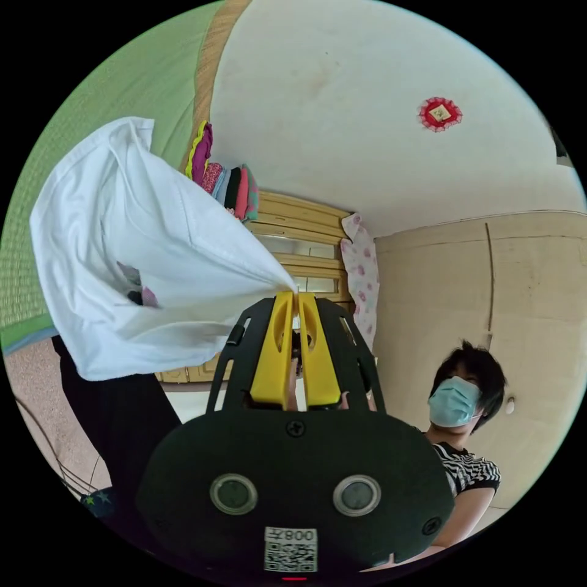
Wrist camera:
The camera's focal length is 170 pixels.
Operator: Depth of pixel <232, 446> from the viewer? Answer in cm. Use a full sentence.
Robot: The range from the camera to pixel <232, 446> is 4.0 centimetres.
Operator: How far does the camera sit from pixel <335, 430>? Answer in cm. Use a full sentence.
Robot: The picture puts pixel <335, 430> at a depth of 4.6 centimetres.
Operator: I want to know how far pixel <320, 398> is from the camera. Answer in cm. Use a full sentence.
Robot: Relative to the camera, pixel <320, 398> sits at a depth of 6.1 centimetres.
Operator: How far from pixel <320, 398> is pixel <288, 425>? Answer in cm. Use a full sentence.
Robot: Pixel <288, 425> and pixel <320, 398> sit about 1.8 centimetres from each other.
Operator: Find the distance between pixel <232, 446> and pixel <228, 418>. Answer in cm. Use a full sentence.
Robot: The direct distance between pixel <232, 446> and pixel <228, 418> works out to 1.0 centimetres.
